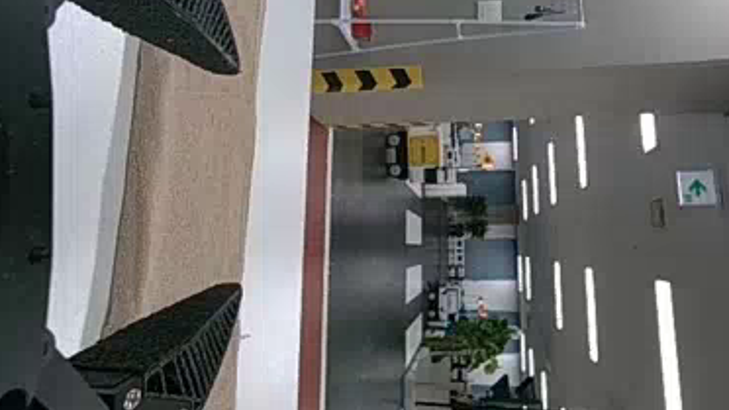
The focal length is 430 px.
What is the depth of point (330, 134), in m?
3.240
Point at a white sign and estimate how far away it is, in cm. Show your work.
Position in the image: (696, 181)
Edge pixels: (679, 189), (716, 187)
Span in the image = sqrt((716 - 679)^2 + (189 - 187)^2) = 37 px
Actual span: about 23.2 cm
Distance = focal length * actual span / span in the image = 430 * 23.2 / 37 = 269.6 cm
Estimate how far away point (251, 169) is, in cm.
46.9
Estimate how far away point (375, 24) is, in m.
2.327
